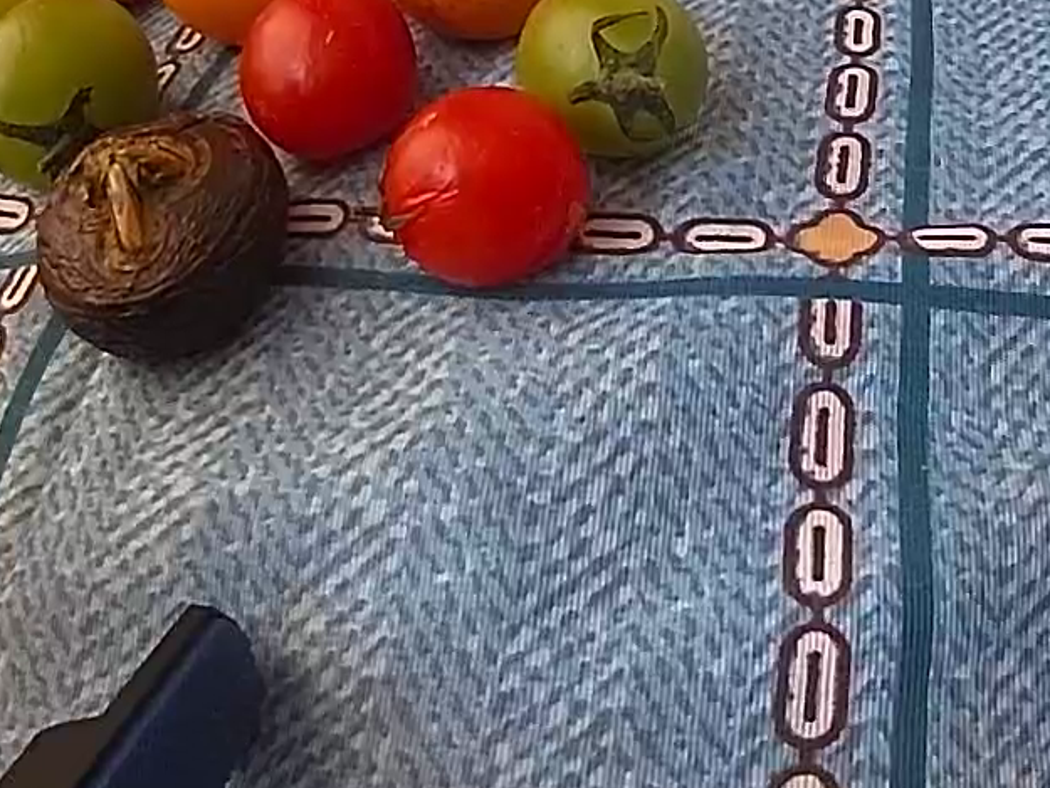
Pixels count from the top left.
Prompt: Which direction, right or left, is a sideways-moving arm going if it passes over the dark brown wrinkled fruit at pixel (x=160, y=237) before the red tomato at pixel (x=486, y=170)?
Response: right

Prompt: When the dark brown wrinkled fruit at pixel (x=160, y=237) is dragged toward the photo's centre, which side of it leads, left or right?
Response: right

